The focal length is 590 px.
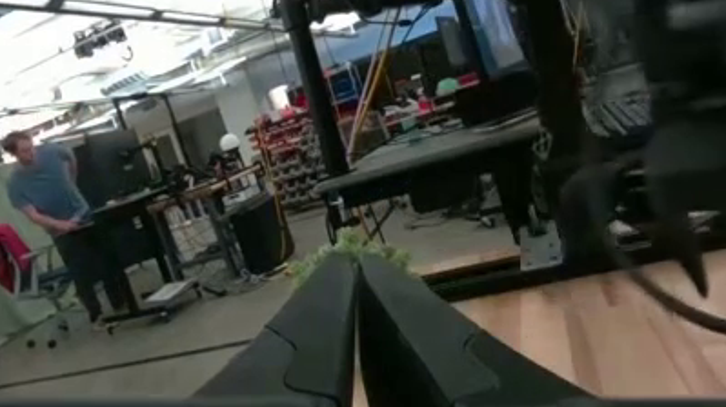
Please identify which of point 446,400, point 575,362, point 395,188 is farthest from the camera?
point 395,188

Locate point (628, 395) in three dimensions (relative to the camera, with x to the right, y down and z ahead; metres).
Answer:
(0.202, 0.147, 0.483)

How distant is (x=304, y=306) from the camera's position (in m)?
0.080

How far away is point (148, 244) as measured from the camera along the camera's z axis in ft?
13.146

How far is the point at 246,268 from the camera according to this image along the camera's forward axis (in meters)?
4.080

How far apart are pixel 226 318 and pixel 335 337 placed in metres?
3.448

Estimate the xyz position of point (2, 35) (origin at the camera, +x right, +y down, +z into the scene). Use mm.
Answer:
(-2804, -1309, 4233)

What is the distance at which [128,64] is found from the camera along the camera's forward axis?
15.048 feet

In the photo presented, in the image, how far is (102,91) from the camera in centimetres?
463.7

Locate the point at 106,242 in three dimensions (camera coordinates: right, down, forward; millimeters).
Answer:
(-1687, 257, 3722)

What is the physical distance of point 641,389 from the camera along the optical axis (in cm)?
48.7

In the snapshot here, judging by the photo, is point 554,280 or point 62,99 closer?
point 554,280

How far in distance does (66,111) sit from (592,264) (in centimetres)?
478.3

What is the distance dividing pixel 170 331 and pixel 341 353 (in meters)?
3.653

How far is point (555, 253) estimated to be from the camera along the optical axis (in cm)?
76.8

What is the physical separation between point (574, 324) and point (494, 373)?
0.596 metres

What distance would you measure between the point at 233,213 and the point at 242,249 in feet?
0.862

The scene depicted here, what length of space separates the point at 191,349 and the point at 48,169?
157.6 cm

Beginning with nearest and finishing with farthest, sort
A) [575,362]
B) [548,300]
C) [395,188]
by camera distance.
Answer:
1. [575,362]
2. [548,300]
3. [395,188]

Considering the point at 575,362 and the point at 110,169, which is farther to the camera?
the point at 110,169

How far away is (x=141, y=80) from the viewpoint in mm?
4639

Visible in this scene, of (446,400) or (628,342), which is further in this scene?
(628,342)

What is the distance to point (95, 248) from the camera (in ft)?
12.141
